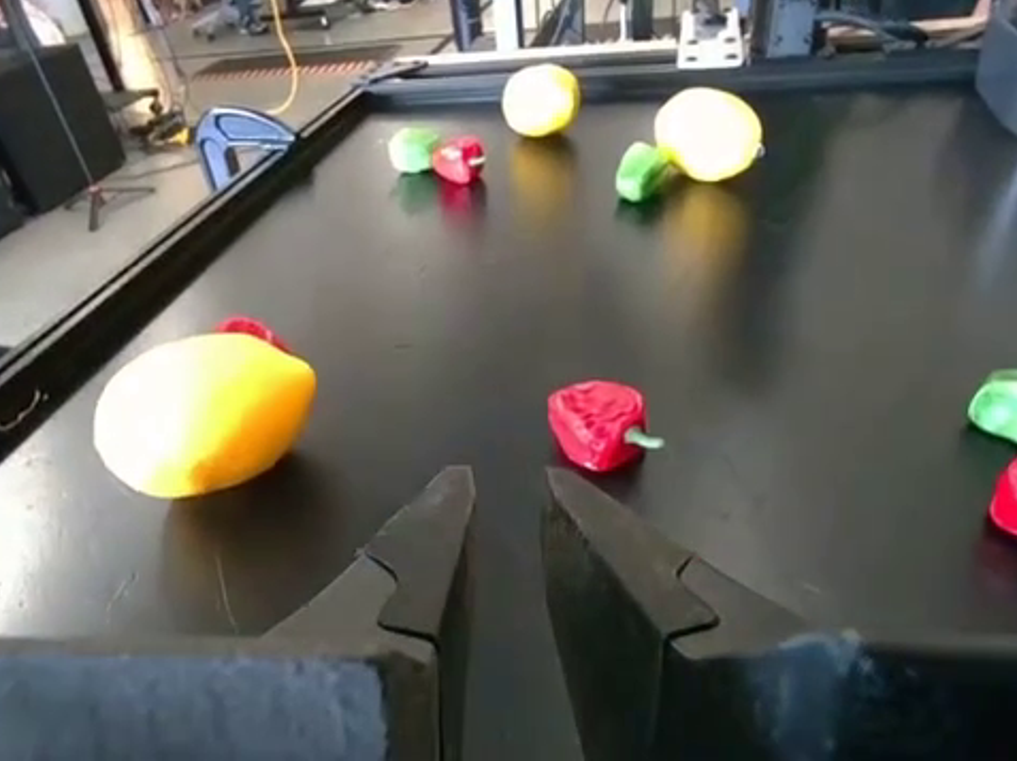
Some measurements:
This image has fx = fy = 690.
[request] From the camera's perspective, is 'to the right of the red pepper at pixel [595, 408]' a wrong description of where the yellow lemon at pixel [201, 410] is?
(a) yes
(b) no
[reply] a
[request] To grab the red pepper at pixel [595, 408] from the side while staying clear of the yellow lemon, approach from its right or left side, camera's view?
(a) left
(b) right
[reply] b
